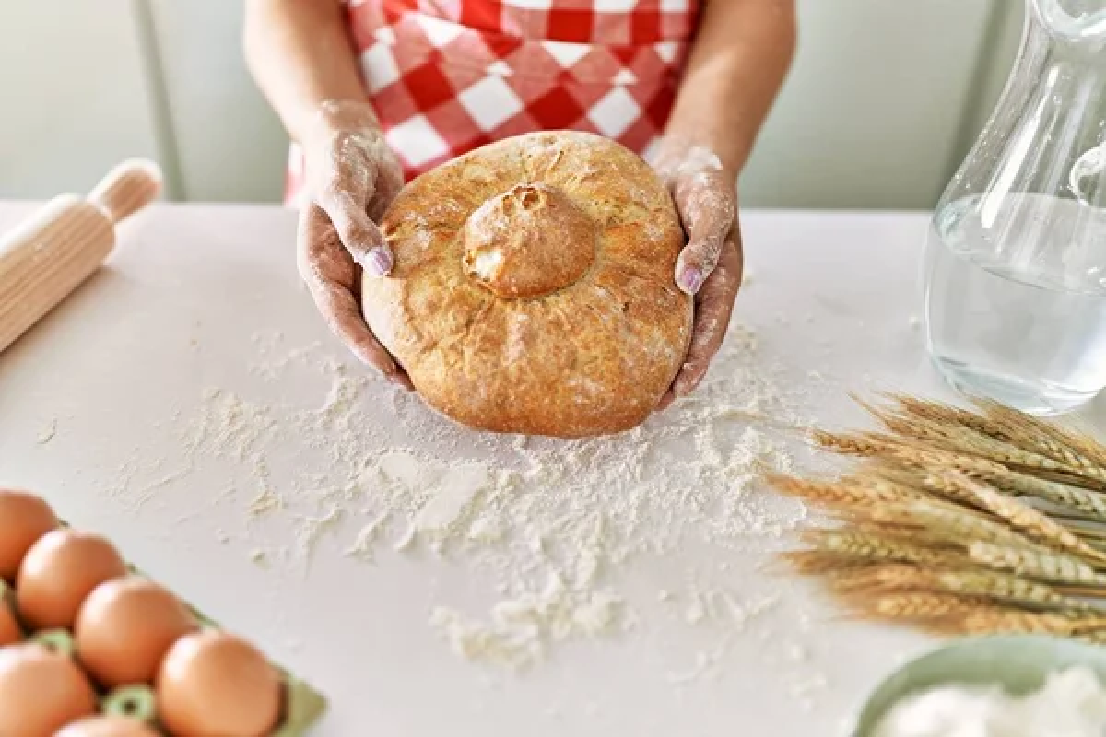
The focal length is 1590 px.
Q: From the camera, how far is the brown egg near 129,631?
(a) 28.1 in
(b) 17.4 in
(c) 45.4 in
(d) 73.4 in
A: a
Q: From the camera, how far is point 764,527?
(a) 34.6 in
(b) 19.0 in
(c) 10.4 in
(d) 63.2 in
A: a
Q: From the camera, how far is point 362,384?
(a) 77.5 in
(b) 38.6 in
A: b
